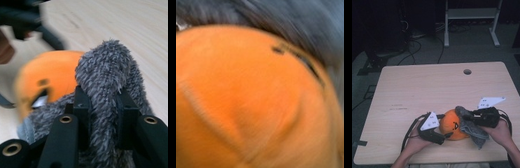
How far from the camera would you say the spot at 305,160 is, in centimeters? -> 8.2 centimeters
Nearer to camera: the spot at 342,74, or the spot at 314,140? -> the spot at 314,140
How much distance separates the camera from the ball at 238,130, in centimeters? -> 7.9 centimeters
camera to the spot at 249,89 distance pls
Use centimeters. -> 8.4 centimeters
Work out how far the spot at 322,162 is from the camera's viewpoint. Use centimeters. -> 8.5 centimeters
